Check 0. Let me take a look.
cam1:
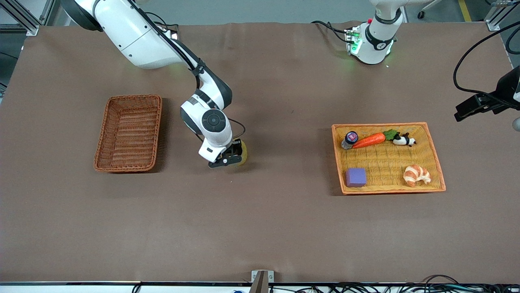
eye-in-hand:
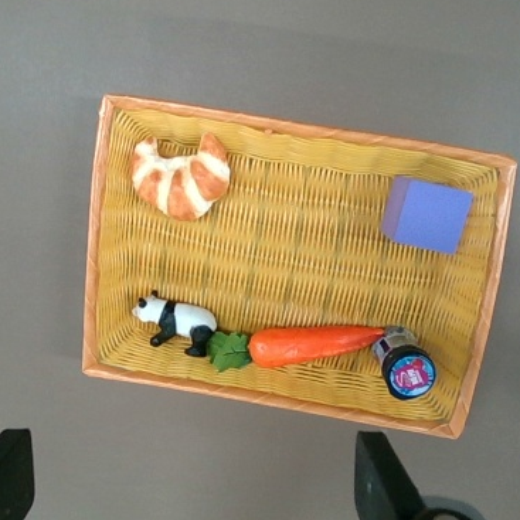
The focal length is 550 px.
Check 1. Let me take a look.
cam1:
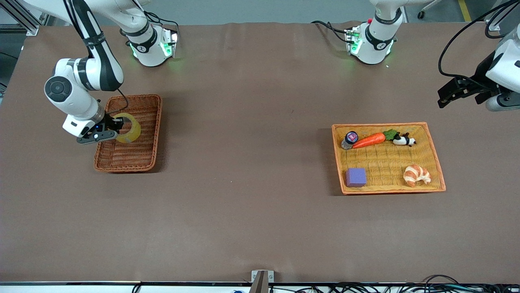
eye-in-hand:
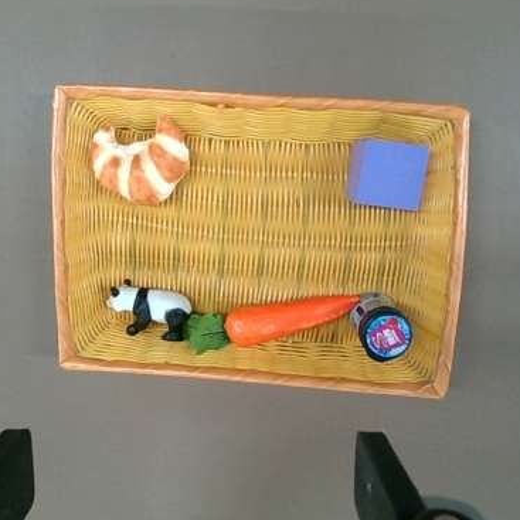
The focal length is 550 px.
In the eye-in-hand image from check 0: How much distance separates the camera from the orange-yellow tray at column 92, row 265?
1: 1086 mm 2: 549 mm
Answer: 2
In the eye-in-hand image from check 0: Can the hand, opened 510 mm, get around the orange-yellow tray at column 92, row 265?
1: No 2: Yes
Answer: 2
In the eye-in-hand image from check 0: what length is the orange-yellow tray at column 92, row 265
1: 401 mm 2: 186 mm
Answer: 1
